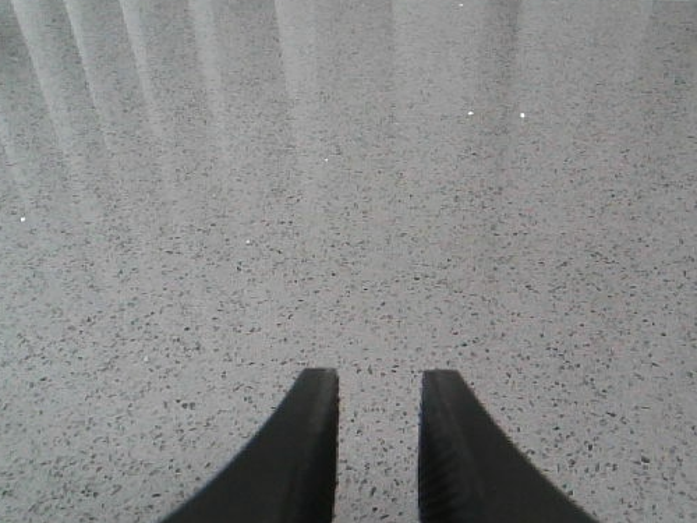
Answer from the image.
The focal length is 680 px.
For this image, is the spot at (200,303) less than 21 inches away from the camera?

Yes.

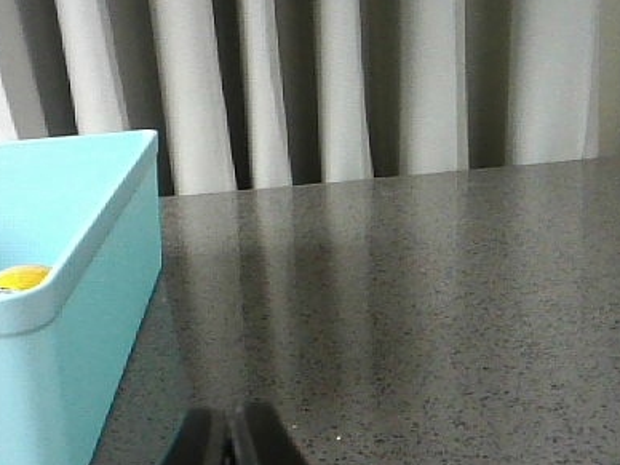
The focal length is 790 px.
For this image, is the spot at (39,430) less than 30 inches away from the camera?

Yes.

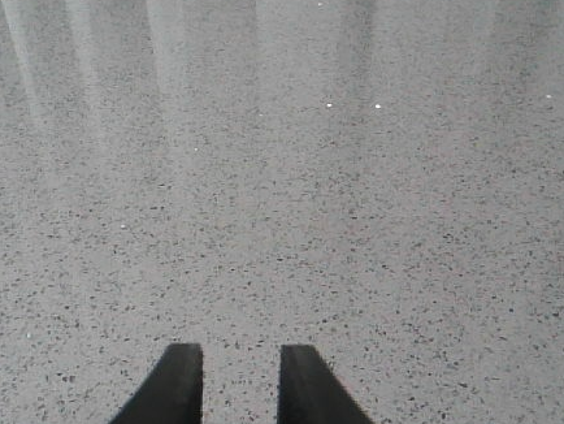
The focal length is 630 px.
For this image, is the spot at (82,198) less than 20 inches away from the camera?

Yes.

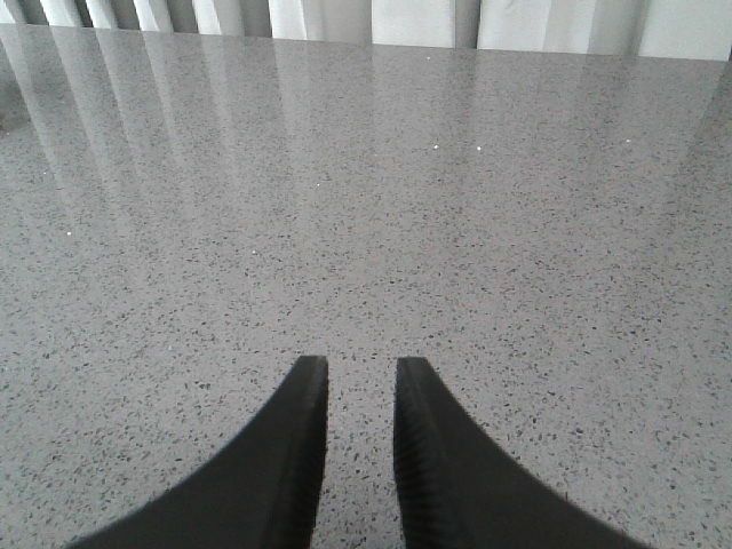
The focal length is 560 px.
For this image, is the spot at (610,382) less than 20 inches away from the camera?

Yes.

